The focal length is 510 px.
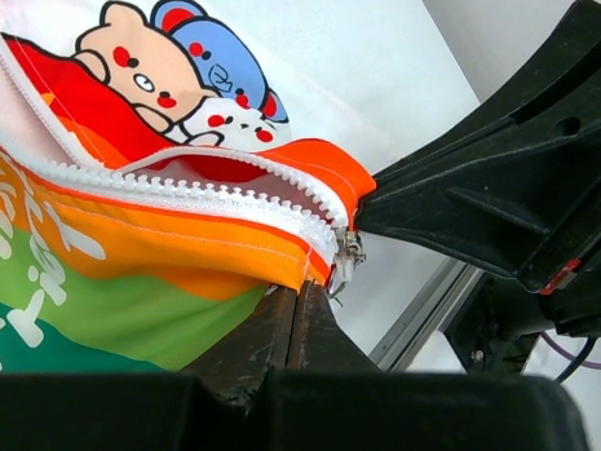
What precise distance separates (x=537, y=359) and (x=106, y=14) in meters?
0.553

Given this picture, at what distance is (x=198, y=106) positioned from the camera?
1.086 feet

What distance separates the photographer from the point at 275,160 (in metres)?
0.177

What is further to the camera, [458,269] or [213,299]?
[458,269]

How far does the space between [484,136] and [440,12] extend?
0.614 m

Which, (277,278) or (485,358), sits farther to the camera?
(485,358)

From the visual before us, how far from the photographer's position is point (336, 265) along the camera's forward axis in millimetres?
161

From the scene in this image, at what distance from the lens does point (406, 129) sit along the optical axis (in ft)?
1.824

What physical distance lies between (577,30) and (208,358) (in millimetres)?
176

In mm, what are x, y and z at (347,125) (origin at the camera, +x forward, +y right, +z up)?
(486, 45, 95)

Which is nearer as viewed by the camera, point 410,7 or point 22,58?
point 22,58

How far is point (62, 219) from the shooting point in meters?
0.165

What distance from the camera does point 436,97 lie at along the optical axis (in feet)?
2.052

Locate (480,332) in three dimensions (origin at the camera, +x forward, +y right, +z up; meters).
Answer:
(0.499, 0.180, -0.108)

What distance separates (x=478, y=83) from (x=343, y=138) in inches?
14.07

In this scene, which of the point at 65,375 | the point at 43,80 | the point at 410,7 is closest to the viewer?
the point at 65,375

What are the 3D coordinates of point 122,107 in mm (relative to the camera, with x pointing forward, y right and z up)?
(302, -104, 69)

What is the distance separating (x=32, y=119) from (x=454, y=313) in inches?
15.24

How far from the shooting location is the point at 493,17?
2.279ft

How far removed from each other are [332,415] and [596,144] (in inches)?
7.11

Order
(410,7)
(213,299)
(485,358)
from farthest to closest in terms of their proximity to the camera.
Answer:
(410,7) > (485,358) > (213,299)

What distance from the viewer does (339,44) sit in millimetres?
526

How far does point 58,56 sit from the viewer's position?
29.9cm
